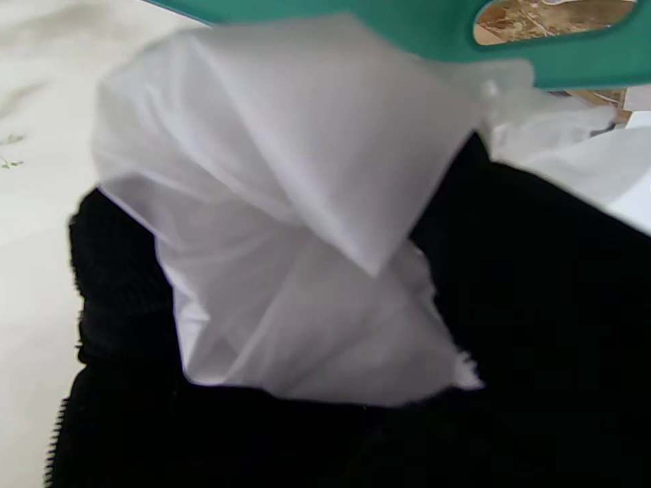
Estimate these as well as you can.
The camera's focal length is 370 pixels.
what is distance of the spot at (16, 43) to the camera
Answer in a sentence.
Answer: The spot at (16, 43) has a depth from the camera of 29.6 centimeters.
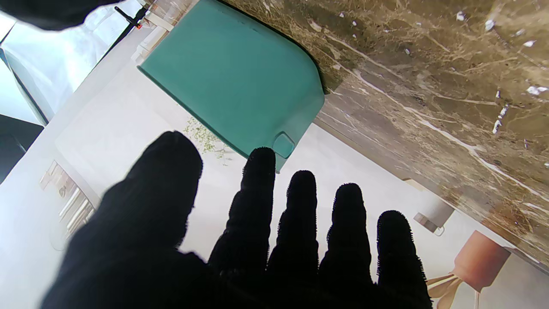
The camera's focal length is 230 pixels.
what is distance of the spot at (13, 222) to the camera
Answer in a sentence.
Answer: The spot at (13, 222) has a depth from the camera of 81.9 centimeters.
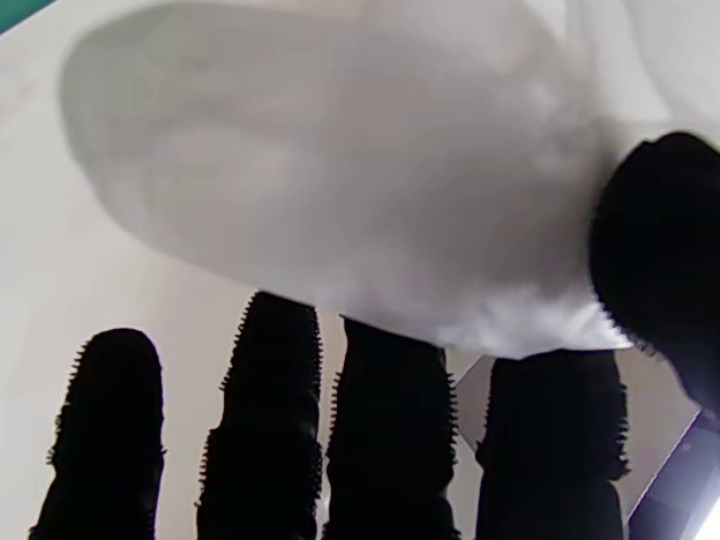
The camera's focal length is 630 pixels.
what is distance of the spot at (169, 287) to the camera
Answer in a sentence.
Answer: The spot at (169, 287) has a depth from the camera of 62.9 centimeters.
